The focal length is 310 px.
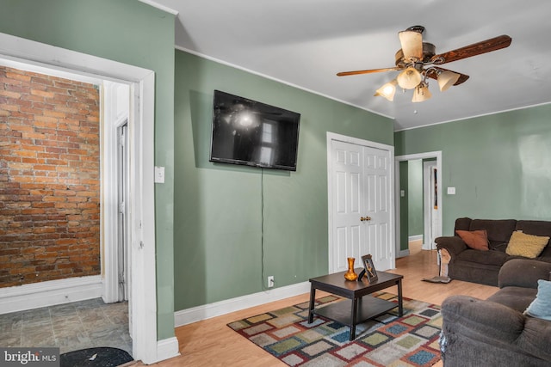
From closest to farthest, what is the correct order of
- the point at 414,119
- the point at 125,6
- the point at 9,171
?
1. the point at 125,6
2. the point at 9,171
3. the point at 414,119

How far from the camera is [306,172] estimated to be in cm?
407

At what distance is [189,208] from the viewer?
3.01 meters

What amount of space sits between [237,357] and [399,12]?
2872mm

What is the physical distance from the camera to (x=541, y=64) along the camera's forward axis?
3.30 metres

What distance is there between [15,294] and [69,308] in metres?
0.54

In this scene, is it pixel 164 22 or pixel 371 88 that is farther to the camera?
pixel 371 88

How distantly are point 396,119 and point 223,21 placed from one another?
400 centimetres

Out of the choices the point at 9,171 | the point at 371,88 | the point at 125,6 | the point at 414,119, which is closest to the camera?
the point at 125,6

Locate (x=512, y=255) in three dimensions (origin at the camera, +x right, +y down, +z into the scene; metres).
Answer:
(3.15, 0.96, 4.18)

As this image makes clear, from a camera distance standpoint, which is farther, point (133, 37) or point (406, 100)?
point (406, 100)

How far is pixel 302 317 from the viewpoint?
3.09 meters

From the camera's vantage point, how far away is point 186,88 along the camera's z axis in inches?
119

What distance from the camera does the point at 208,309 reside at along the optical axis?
3096 mm

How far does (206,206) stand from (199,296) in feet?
2.84

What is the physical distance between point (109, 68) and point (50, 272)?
8.59ft

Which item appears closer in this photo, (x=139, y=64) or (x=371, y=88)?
(x=139, y=64)

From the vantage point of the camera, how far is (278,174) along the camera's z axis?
375 cm

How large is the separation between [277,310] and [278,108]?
7.26 ft

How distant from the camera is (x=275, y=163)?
3613mm

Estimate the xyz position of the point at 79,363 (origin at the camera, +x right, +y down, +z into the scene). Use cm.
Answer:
(-141, 130, 227)

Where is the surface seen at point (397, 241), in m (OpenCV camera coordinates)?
(2.46, 1.18, 6.35)

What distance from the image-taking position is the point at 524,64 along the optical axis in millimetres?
3291
